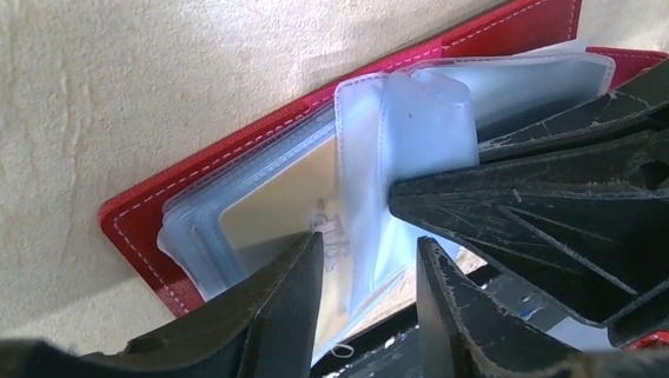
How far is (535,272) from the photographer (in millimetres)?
160

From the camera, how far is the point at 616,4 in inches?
7.53

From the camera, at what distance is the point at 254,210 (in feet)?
0.44

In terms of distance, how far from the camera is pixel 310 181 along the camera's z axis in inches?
5.52

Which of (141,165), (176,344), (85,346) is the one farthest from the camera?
(85,346)

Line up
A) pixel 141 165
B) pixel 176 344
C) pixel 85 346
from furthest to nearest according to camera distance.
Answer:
pixel 85 346 → pixel 141 165 → pixel 176 344

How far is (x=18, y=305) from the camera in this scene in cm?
12.9

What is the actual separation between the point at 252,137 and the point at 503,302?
225mm

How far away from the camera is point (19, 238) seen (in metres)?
0.12

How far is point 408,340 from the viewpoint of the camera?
0.26 m

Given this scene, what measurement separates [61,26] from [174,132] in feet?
0.11

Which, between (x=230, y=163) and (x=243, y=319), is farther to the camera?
(x=230, y=163)

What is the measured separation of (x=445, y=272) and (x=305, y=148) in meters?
0.05

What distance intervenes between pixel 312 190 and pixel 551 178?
0.07 meters

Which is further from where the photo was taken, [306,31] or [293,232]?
[293,232]

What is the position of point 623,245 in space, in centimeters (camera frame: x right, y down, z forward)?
(8.5, 1.7, 14.0)

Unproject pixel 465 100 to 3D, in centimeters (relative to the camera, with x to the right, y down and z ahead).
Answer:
(3.9, -2.6, 14.5)

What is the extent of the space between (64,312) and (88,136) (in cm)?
5.2

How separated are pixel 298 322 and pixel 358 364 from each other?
13.9 cm

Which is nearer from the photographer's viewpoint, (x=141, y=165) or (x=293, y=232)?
(x=141, y=165)

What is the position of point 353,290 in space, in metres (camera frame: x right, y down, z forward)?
(0.007, 0.035, 0.179)

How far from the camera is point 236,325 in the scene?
84 mm

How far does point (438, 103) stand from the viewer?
141mm
